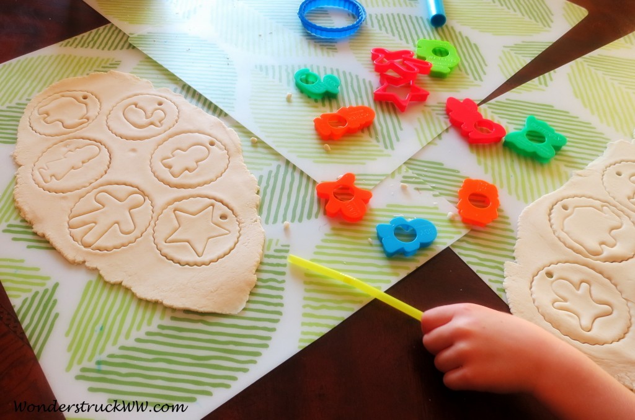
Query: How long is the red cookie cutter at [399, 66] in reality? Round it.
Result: 6 cm
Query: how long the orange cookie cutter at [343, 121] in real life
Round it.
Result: 6 cm
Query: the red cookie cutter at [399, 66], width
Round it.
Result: 4 cm
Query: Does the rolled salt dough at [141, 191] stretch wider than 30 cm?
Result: No
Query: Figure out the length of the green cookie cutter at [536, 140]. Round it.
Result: 6 cm
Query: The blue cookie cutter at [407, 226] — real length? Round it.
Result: 5 cm
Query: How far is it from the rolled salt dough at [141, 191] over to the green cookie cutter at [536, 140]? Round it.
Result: 37 cm
